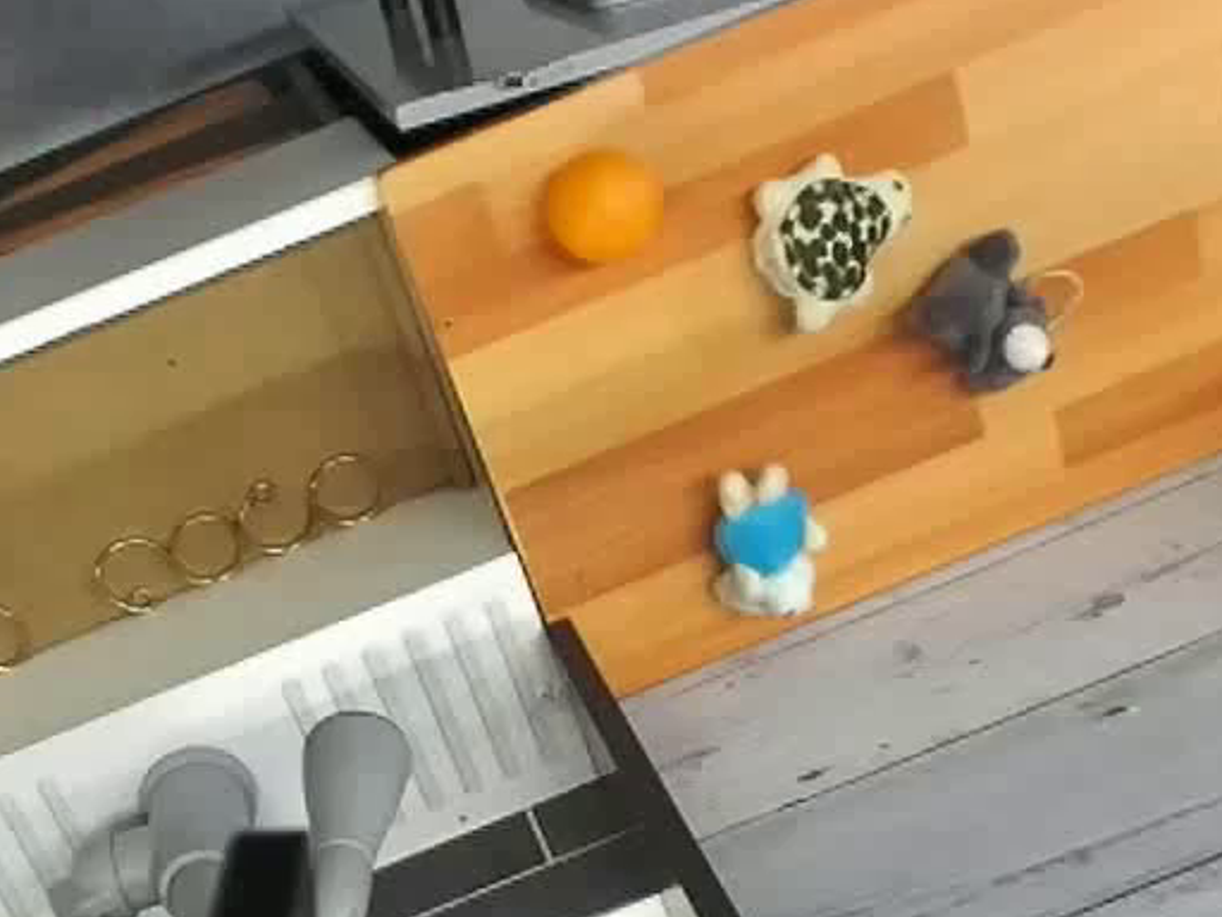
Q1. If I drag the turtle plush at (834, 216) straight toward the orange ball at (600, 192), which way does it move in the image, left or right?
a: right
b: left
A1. b

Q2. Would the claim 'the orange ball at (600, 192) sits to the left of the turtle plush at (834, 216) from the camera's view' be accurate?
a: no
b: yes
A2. b

